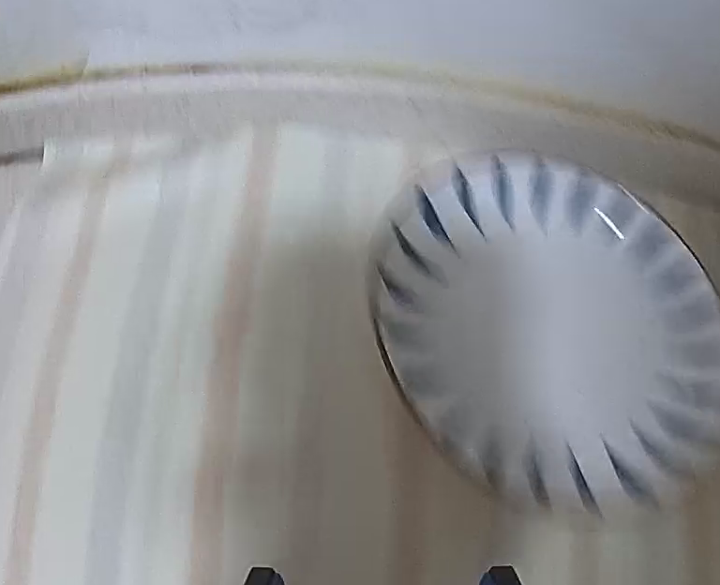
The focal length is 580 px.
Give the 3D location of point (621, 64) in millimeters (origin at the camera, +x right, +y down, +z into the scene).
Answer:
(135, -130, 271)

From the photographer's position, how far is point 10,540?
0.20 meters

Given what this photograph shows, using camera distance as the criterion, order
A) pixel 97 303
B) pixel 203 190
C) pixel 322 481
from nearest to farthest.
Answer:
1. pixel 322 481
2. pixel 97 303
3. pixel 203 190

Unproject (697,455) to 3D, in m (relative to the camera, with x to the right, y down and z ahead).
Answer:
(0.171, 0.074, 0.247)

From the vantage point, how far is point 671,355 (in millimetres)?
274

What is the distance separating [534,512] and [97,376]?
8.04 inches

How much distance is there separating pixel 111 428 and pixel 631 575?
9.54 inches

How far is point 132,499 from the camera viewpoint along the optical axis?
0.704 feet

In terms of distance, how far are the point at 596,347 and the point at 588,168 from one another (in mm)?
119

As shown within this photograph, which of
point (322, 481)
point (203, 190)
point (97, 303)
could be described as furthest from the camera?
point (203, 190)

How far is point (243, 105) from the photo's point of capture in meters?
0.30

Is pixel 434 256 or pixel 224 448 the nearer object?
pixel 224 448

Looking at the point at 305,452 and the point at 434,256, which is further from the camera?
the point at 434,256

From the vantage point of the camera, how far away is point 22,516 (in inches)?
8.09

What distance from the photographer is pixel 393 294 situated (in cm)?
26.7

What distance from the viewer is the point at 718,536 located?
226mm

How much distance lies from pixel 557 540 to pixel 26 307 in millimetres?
276

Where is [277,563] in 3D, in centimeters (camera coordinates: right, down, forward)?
(-3.4, 10.6, 20.7)

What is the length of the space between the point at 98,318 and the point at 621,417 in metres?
0.25

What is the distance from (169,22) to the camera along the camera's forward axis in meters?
0.26

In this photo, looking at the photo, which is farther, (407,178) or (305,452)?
(407,178)

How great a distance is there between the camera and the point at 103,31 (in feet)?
0.86

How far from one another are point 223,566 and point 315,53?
0.25 m
